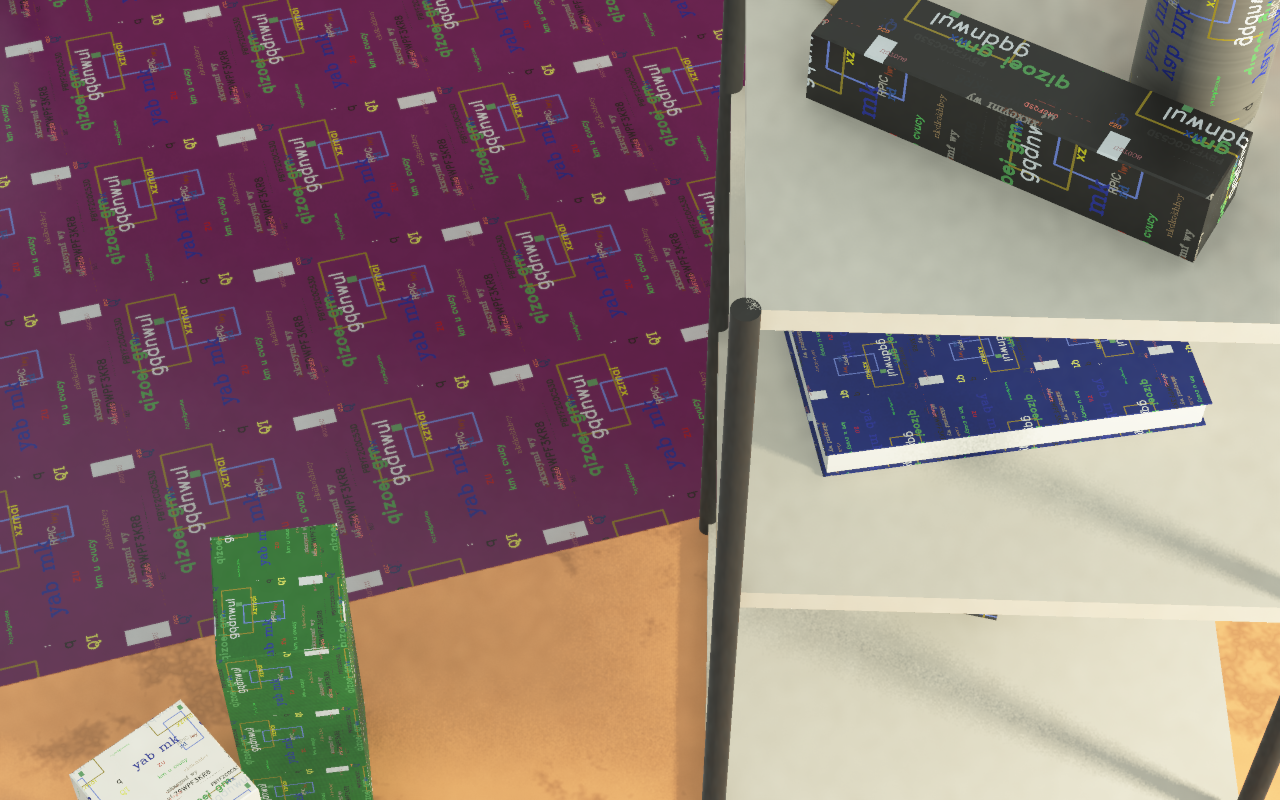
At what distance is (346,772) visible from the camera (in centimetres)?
141.9

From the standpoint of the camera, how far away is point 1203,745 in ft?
4.167

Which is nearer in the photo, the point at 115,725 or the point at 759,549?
the point at 759,549

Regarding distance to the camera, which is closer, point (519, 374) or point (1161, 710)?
point (1161, 710)

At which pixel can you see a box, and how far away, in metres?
(1030,118), 0.953 metres

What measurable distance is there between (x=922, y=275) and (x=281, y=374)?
1654mm

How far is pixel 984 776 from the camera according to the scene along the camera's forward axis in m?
1.258

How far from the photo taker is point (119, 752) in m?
1.281

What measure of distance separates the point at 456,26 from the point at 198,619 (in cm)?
83.4

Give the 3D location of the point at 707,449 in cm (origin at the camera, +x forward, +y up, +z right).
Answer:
(152.6, -3.0, 4.1)

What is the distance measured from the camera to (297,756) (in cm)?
139.7

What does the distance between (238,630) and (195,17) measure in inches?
65.48

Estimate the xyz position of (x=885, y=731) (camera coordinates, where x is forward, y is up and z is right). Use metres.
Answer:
(1.274, -0.170, 0.126)

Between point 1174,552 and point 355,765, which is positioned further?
point 355,765

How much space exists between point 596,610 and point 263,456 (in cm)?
97.8

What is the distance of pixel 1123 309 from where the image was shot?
943 millimetres

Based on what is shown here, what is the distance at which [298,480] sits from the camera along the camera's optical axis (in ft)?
8.055

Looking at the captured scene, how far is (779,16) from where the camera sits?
40.94 inches
